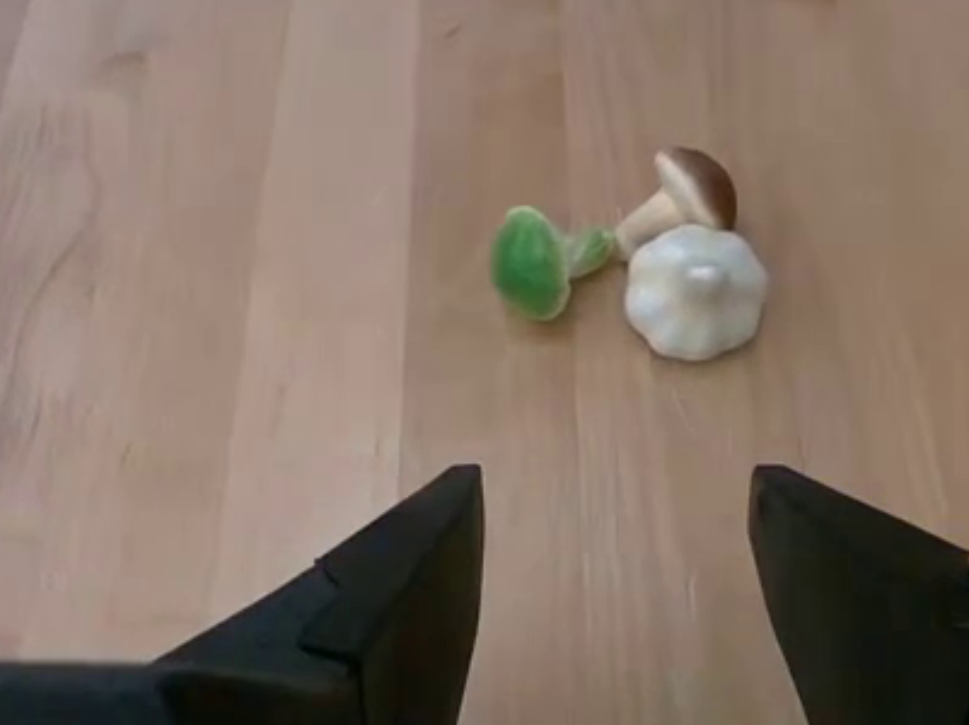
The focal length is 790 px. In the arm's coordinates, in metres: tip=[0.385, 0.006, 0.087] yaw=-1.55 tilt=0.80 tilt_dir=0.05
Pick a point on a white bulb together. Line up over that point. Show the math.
White bulb together: at (677, 274)
Going straight down, the gripper lands at: (603, 618)
Offset right in the image ≈ 0.020 m
Offset up in the image ≈ 0.079 m
Image right, in the arm's axes = (cos(yaw), sin(yaw)) = (cos(-1.55), sin(-1.55)) = (0.021, -1.000)
Image up, in the arm's axes = (-sin(yaw), cos(yaw)) = (1.000, 0.021)
Move = offset right · image right + offset up · image up = 0.020 · (0.021, -1.000) + 0.079 · (1.000, 0.021) = (0.079, -0.018) m
New position = tip + move = (0.385, 0.006) + (0.079, -0.018) = (0.464, -0.012) m
Distance to move = √(0.079² + (-0.018)²) = 0.081 m
Lined up before the move (within 0.02 m)? 0.081 ≥ 0.02, so no
